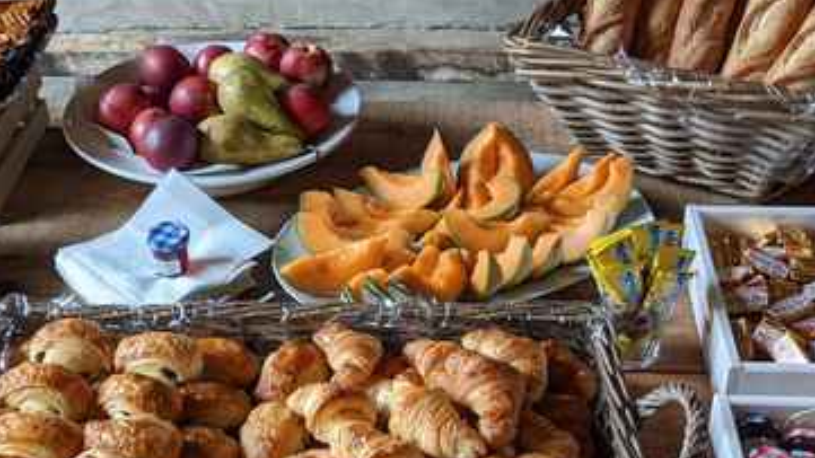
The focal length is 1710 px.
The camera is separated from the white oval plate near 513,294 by 4.9 ft.
